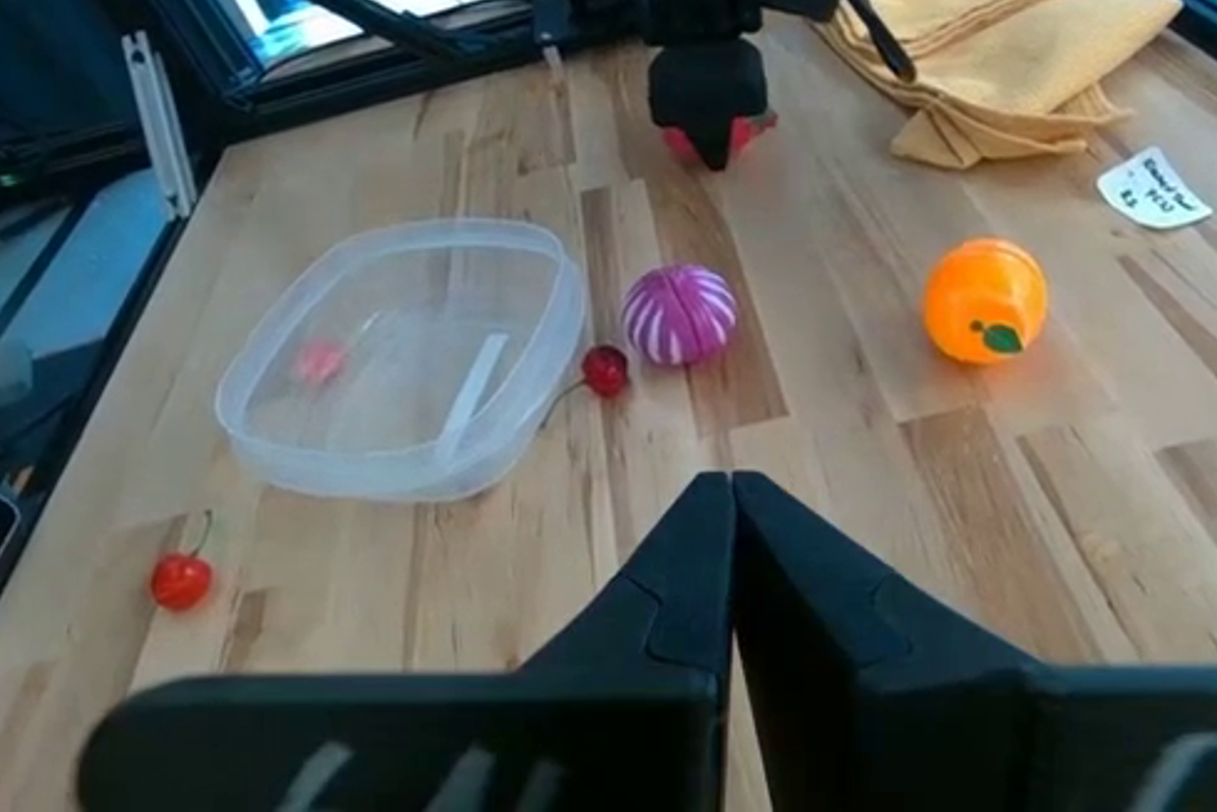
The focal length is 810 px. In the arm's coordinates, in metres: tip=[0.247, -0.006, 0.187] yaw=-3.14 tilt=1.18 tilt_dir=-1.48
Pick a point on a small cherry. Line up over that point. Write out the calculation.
Small cherry: pixel (180, 579)
Going straight down, the gripper lands: below the picture
Error right in the picture ≈ -0.273 m
Error up in the picture ≈ 0.129 m
Picture right, in the arm's axes = (cos(yaw), sin(yaw)) = (cos(-3.14), sin(-3.14)) = (-1.000, -0.002)
Picture up, in the arm's axes = (-sin(yaw), cos(yaw)) = (0.002, -1.000)
Move = error right · picture right + error up · picture up = -0.273 · (-1.000, -0.002) + 0.129 · (0.002, -1.000) = (0.273, -0.128) m
New position = tip + move = (0.247, -0.006) + (0.273, -0.128) = (0.520, -0.134) m
Length of the move = √(0.273² + (-0.128)²) = 0.302 m
Already lined up (within 0.02 m)? 0.302 ≥ 0.02, so no
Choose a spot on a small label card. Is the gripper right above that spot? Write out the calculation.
Small label card: pixel (1146, 189)
Going straight down, the gripper lands: below the picture
Error right in the picture ≈ 0.214 m
Error up in the picture ≈ 0.314 m
Picture right, in the arm's axes = (cos(yaw), sin(yaw)) = (cos(-3.14), sin(-3.14)) = (-1.000, -0.002)
Picture up, in the arm's axes = (-sin(yaw), cos(yaw)) = (0.002, -1.000)
Move = error right · picture right + error up · picture up = 0.214 · (-1.000, -0.002) + 0.314 · (0.002, -1.000) = (-0.213, -0.314) m
New position = tip + move = (0.247, -0.006) + (-0.213, -0.314) = (0.034, -0.320) m
Length of the move = √((-0.213)² + (-0.314)²) = 0.379 m
Lined up (within 0.02 m)? 0.379 ≥ 0.02, so no
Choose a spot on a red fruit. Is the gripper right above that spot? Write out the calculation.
Red fruit: pixel (604, 366)
Going straight down, the gripper lands: below the picture
Error right in the picture ≈ -0.079 m
Error up in the picture ≈ 0.226 m
Picture right, in the arm's axes = (cos(yaw), sin(yaw)) = (cos(-3.14), sin(-3.14)) = (-1.000, -0.002)
Picture up, in the arm's axes = (-sin(yaw), cos(yaw)) = (0.002, -1.000)
Move = error right · picture right + error up · picture up = -0.079 · (-1.000, -0.002) + 0.226 · (0.002, -1.000) = (0.079, -0.226) m
New position = tip + move = (0.247, -0.006) + (0.079, -0.226) = (0.326, -0.232) m
Length of the move = √(0.079² + (-0.226)²) = 0.239 m
Lined up (within 0.02 m)? 0.239 ≥ 0.02, so no
